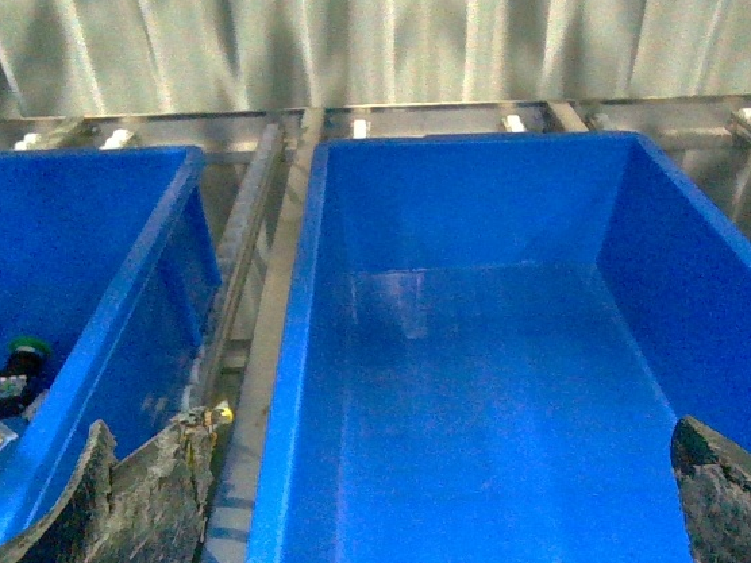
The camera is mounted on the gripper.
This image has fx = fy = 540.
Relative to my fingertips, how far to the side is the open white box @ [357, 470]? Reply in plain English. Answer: I can't see the open white box here.
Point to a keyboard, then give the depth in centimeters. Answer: I'd need a view that shows the keyboard, and this one doesn't.
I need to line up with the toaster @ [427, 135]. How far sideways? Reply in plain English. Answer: There isn't a toaster in this view.
